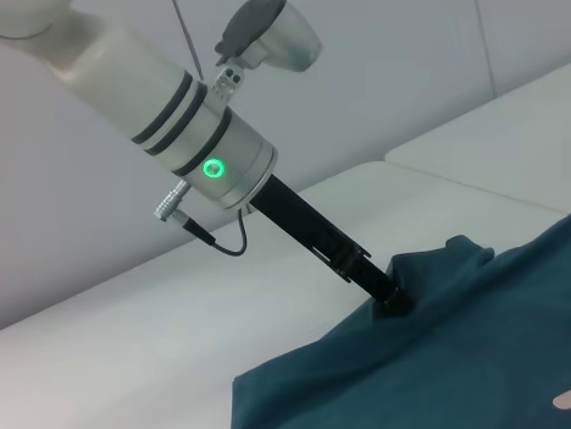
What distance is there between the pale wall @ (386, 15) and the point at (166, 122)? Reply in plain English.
Straight-line distance, the pale wall @ (386, 15) to the point at (166, 122): 0.511 metres.
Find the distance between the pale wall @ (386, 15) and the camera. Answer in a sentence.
The depth of the pale wall @ (386, 15) is 0.918 metres.
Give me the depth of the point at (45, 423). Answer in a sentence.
The range from the camera to the point at (45, 423) is 0.602 metres.
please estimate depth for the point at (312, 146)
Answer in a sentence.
From where the picture was taken, the point at (312, 146) is about 0.923 metres away.
